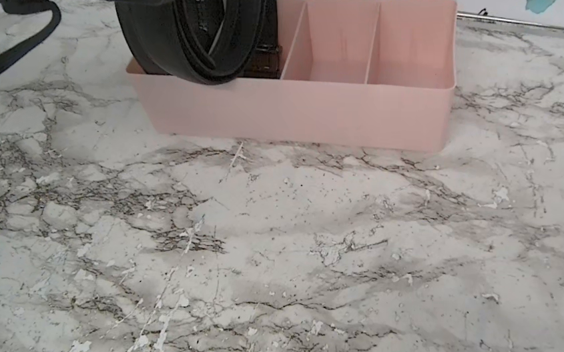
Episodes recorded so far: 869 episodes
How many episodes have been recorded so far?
So far, 869 episodes have been recorded.
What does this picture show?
A pink divided organizer holding a coiled black strap, which looks like a belt, sits on a marble-patterned surface.
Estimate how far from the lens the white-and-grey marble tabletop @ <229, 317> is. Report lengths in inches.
13.3
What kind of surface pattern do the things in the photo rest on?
White and grey marble-look
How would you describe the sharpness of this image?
Somewhat soft and grainy
